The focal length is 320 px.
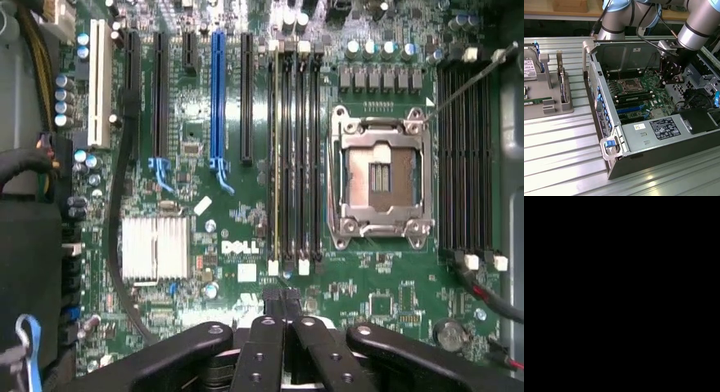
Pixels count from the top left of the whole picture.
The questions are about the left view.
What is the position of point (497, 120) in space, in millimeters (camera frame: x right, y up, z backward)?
(176, 60, -238)

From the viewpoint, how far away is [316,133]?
0.754 ft

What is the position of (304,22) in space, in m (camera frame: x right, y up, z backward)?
(0.031, 0.126, -0.227)

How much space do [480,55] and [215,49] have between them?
0.18m

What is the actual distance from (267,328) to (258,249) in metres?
0.13

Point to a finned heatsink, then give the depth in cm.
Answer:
(155, 247), 22.1 cm

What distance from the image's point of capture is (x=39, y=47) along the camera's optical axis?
20.9 cm

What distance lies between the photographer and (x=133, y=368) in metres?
0.08

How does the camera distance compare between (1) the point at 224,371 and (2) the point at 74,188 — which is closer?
(1) the point at 224,371

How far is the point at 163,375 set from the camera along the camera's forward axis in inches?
3.27

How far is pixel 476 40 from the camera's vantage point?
0.24 metres

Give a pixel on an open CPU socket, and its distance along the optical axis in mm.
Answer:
[381, 175], 230 mm

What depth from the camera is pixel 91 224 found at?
8.95 inches

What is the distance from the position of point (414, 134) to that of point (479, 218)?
0.08m

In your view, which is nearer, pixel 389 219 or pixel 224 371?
pixel 224 371

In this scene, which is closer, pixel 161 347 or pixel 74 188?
pixel 161 347

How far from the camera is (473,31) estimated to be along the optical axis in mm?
238

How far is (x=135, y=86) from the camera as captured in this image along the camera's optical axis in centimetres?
22.7

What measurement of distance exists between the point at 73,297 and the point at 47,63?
6.28 inches
